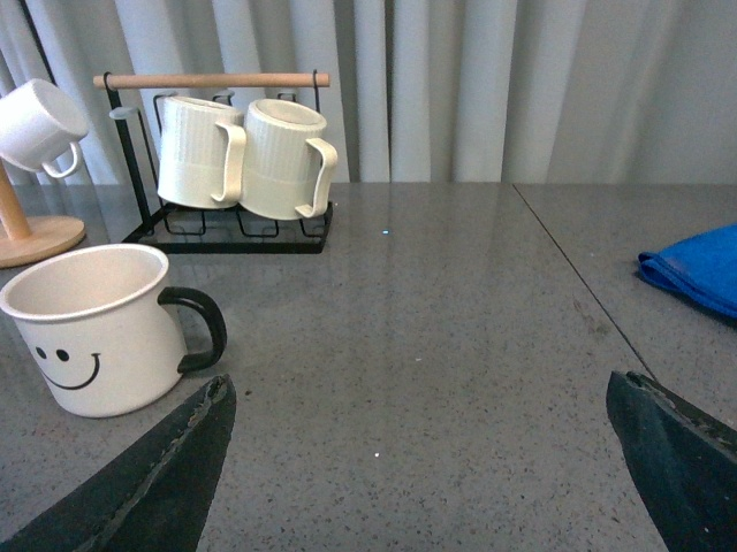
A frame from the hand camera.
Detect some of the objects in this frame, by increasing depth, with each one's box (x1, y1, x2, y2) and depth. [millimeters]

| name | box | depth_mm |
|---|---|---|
| white mug | [0, 244, 227, 417] | 264 |
| blue cloth | [638, 224, 737, 317] | 420 |
| white mug | [240, 99, 337, 221] | 434 |
| white mug | [158, 97, 246, 209] | 438 |
| white mug | [0, 79, 89, 178] | 455 |
| wooden mug stand | [0, 162, 85, 269] | 531 |
| black dish rack | [94, 70, 333, 254] | 575 |

